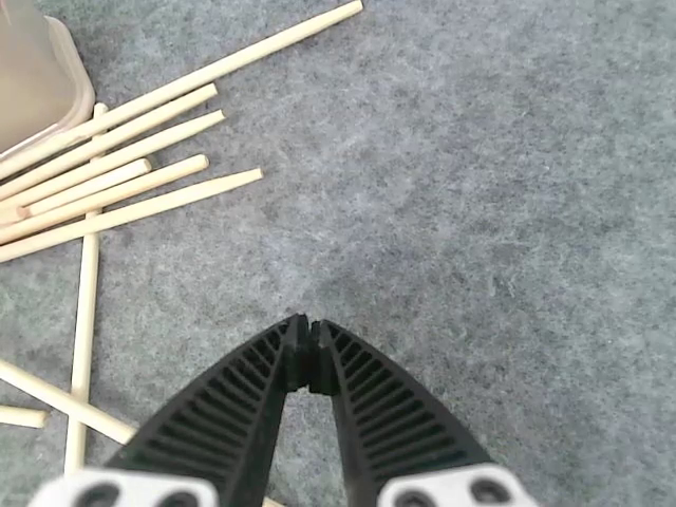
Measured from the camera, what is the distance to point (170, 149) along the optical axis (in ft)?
0.63

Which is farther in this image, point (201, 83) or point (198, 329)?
point (201, 83)

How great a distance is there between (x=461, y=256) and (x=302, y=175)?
0.215 feet

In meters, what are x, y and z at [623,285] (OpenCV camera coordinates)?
(0.086, 0.010, 0.149)

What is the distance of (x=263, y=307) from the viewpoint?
0.17 m

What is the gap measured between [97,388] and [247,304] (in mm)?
60

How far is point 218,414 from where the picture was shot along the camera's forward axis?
0.09 meters

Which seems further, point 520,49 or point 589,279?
point 520,49

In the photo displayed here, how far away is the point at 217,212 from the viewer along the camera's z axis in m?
0.18

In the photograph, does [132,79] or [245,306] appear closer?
[245,306]

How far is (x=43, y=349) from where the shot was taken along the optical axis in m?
0.18

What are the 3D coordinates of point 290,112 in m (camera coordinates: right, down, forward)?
(-0.023, -0.056, 0.188)

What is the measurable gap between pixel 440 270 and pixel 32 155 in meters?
0.17

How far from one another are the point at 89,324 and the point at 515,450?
15.0 cm

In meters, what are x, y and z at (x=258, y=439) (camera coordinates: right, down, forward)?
(-0.017, 0.034, 0.089)

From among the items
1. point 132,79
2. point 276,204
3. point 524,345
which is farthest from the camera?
point 132,79

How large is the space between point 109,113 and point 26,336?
93 mm

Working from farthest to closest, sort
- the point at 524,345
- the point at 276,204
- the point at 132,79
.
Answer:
the point at 132,79 → the point at 276,204 → the point at 524,345

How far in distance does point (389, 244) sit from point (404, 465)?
0.09 m

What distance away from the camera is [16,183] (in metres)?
0.19

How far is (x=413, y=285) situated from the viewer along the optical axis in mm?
160

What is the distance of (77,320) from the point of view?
17.3 centimetres

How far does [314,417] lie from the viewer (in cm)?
15.2
